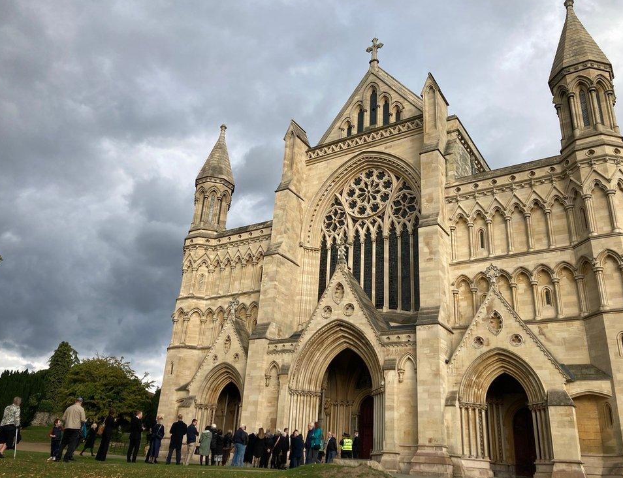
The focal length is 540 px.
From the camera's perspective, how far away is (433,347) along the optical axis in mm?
19842

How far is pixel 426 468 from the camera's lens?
18163 mm

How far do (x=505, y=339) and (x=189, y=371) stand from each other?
1632 centimetres

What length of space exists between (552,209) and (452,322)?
240 inches

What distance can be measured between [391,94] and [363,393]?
16.2 m

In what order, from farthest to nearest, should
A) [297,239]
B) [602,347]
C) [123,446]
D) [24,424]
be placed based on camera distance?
[24,424] > [123,446] > [297,239] > [602,347]

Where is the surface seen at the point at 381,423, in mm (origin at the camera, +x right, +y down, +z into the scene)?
(2579, 6776, 19960)

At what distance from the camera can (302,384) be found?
2274 cm

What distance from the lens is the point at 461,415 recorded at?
19.4m

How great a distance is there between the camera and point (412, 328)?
819 inches

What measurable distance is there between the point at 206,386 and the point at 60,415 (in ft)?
75.6

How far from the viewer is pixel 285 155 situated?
96.8ft

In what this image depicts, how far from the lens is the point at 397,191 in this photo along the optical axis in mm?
26791

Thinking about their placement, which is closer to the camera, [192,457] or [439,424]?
[439,424]

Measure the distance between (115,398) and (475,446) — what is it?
24525 millimetres

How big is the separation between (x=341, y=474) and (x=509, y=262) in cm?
1340

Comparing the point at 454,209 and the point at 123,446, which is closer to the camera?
the point at 454,209

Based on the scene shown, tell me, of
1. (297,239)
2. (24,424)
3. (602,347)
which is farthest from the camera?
(24,424)

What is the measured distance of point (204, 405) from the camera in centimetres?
2554

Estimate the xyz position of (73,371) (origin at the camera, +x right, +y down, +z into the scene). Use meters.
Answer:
(-15.91, 8.88, 36.31)

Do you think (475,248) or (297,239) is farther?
(297,239)

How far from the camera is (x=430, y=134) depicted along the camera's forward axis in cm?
2505

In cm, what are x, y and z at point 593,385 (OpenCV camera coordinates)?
(925, 480, 1780)
